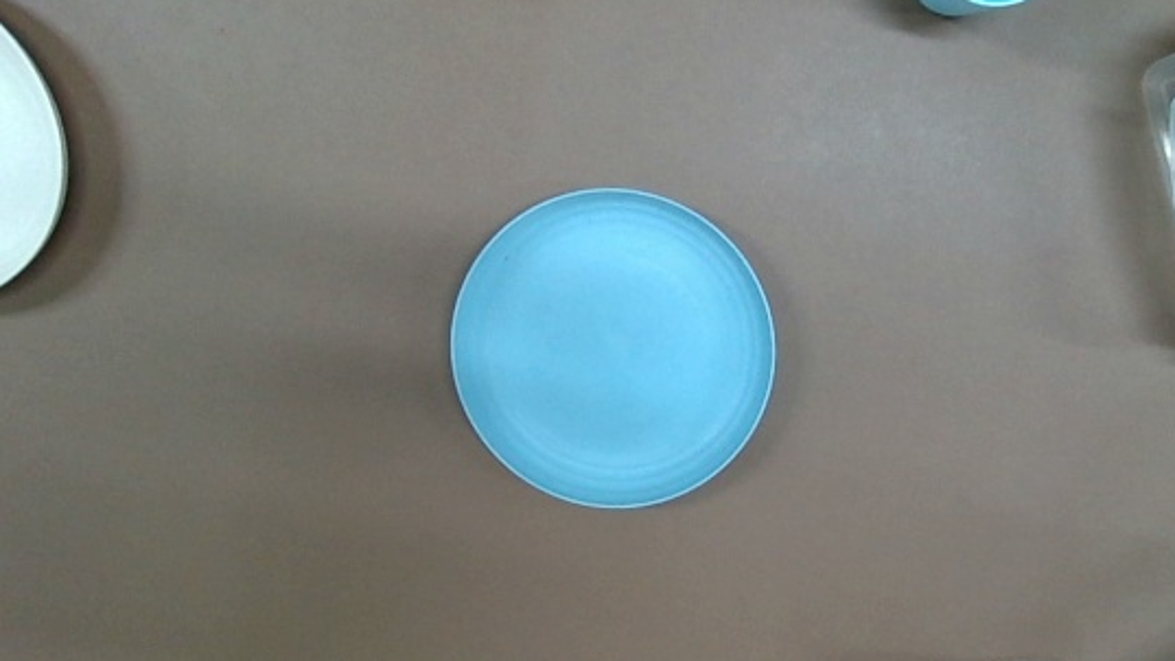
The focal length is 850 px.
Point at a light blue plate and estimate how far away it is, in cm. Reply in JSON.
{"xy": [615, 355], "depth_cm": 54.0}
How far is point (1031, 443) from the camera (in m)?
0.560
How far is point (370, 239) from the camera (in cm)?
53.1
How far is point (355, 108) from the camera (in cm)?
51.5
